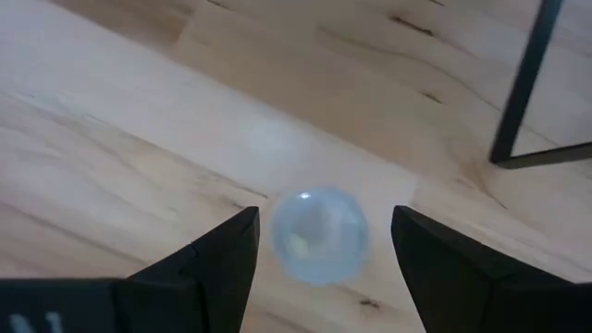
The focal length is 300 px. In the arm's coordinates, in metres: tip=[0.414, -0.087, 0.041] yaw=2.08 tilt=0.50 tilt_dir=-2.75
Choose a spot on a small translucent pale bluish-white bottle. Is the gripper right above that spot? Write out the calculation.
Small translucent pale bluish-white bottle: at (319, 230)
Spot straight below the gripper: (312, 216)
Offset right in the image ≈ 0.004 m
Offset up in the image ≈ -0.008 m
Image right, in the arm's axes = (cos(yaw), sin(yaw)) = (cos(2.08), sin(2.08)) = (-0.487, 0.873)
Image up, in the arm's axes = (-sin(yaw), cos(yaw)) = (-0.873, -0.487)
Move = offset right · image right + offset up · image up = 0.004 · (-0.487, 0.873) + (-0.008) · (-0.873, -0.487) = (0.005, 0.007) m
Target = tip + move = (0.414, -0.087) + (0.005, 0.007) = (0.419, -0.080) m
Distance to move = √(0.005² + 0.007²) = 0.009 m
Lined up (within 0.02 m)? 0.009 < 0.02, so yes
